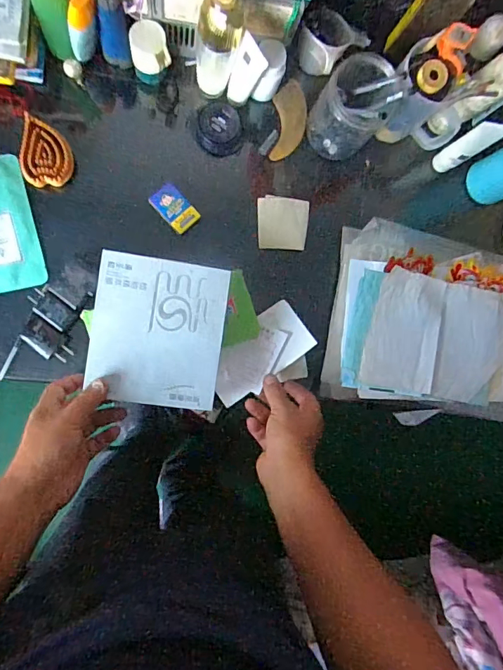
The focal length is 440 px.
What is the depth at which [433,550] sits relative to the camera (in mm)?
1005

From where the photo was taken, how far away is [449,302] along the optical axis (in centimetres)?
57.8

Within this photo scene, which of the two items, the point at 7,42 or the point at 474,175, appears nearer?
the point at 7,42

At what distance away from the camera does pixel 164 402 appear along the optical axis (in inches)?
19.79

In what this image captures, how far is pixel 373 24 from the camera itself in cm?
62.2

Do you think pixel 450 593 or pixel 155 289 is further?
pixel 450 593

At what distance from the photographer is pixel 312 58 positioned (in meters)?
0.579

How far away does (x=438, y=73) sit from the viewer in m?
0.517

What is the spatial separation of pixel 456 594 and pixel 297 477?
0.722 meters

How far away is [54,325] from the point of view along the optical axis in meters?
0.541

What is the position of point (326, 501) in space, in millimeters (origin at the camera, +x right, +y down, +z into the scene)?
(76, 170, 453)

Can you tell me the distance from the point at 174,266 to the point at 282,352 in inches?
7.29

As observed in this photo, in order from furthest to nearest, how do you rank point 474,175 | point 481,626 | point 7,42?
point 481,626, point 474,175, point 7,42

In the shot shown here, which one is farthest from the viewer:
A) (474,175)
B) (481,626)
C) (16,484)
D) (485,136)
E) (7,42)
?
(481,626)

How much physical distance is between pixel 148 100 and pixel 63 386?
38.8 cm

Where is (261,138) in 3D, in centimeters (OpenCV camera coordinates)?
(1.4, -26.6, 60.2)

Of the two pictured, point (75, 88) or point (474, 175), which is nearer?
point (75, 88)

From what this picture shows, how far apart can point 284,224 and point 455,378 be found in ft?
1.005

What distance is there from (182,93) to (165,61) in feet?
0.186

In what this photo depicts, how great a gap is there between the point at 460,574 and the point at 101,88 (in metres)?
1.098

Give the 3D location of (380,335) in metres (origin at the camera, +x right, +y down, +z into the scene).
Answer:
(0.160, 0.000, 0.552)

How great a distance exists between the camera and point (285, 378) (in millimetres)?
603

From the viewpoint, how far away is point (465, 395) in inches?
23.35
